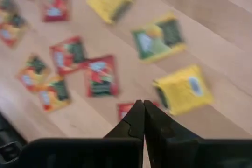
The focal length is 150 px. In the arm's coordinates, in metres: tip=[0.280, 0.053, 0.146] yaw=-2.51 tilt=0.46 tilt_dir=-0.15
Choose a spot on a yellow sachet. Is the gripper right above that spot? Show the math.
Yellow sachet: at (184, 91)
Where the gripper would land: (167, 90)
Gap right in the image: about 0.026 m
Gap up in the image: about 0.001 m
Image right, in the arm's axes = (cos(yaw), sin(yaw)) = (cos(-2.51), sin(-2.51)) = (-0.807, -0.590)
Image up, in the arm's axes = (-sin(yaw), cos(yaw)) = (0.590, -0.807)
Move = gap right * image right + gap up * image up = 0.026 * (-0.807, -0.590) + 0.001 * (0.590, -0.807) = (-0.020, -0.016) m
Goal = tip + move = (0.280, 0.053) + (-0.020, -0.016) = (0.260, 0.037) m
Length of the move = sqrt((-0.020)^2 + (-0.016)^2) = 0.026 m
Lined up (within 0.02 m)? 0.026 >= 0.02, so no
